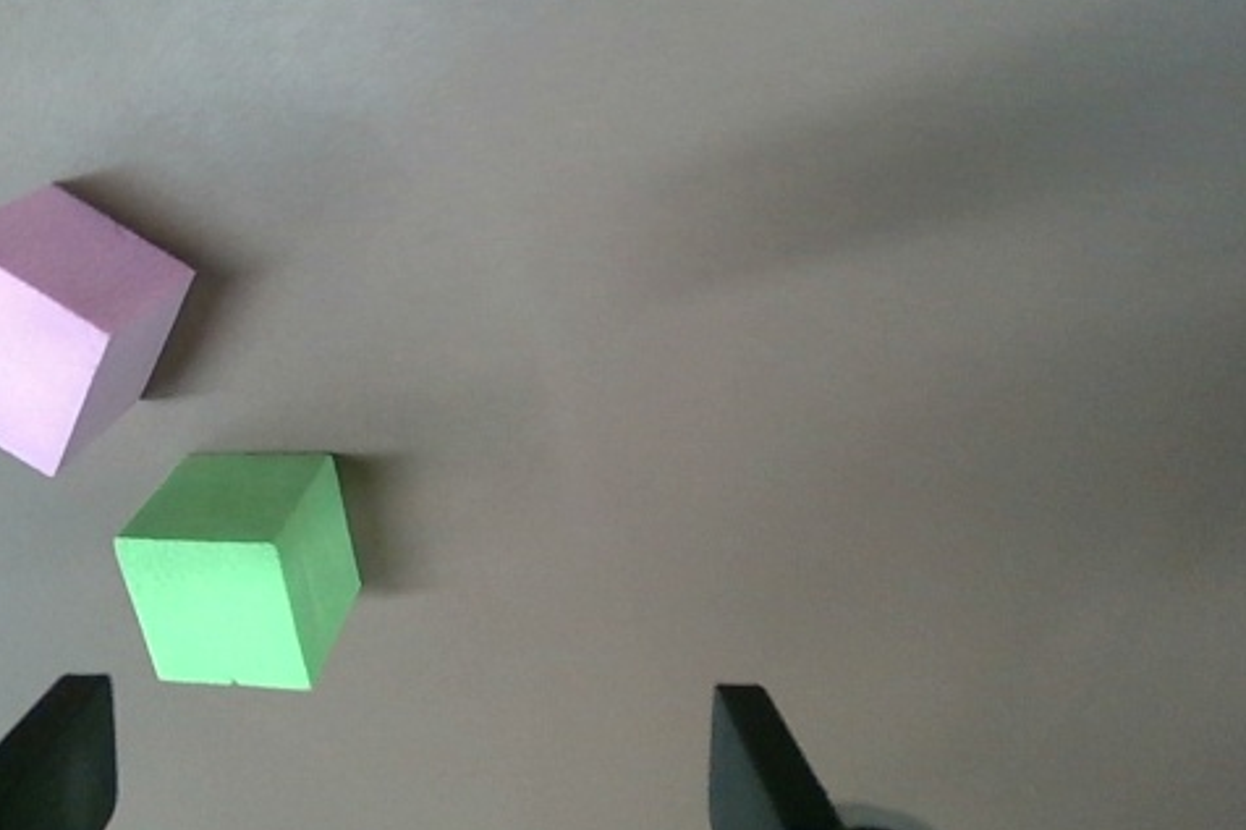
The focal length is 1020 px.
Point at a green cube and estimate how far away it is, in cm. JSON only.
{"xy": [236, 556], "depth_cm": 32.7}
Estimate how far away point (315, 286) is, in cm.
34.8
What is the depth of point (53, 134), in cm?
34.5
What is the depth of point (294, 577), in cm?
33.6
